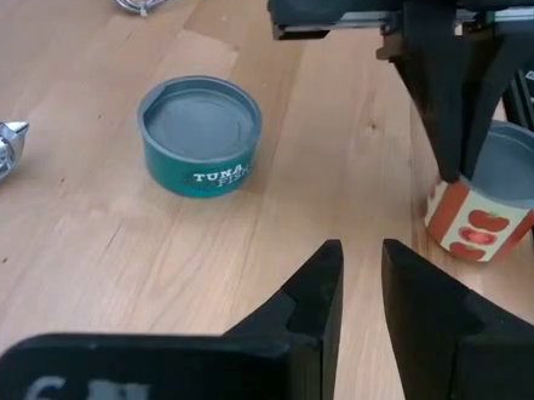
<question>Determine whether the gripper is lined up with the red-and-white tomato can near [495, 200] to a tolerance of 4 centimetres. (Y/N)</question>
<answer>N</answer>
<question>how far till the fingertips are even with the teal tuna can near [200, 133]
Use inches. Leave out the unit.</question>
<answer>4.4</answer>
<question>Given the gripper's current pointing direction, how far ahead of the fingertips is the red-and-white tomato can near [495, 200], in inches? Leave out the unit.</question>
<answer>3.4</answer>
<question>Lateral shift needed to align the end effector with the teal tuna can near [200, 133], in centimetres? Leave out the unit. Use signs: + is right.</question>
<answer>-7.7</answer>
